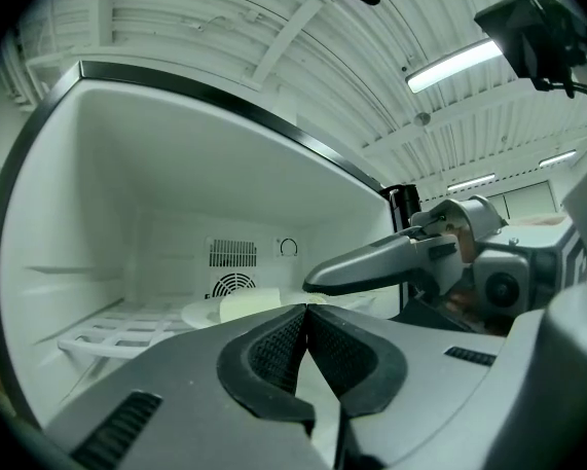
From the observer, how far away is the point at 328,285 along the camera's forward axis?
0.127m

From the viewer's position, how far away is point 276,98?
2236mm

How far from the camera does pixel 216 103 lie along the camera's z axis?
0.144 meters

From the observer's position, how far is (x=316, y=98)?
8.261 feet

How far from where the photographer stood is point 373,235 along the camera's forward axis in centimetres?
34.6

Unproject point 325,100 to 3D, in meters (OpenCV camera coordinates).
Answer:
(0.608, -2.806, 2.560)

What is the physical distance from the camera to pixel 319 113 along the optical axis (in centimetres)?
280.7

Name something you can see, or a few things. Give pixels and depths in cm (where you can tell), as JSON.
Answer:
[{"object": "fan grille", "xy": [233, 282], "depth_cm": 34.6}, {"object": "white wire shelf", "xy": [109, 333]}, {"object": "white plate", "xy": [208, 312]}]

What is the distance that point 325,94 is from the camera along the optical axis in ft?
7.929

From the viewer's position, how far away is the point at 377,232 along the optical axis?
34.0cm
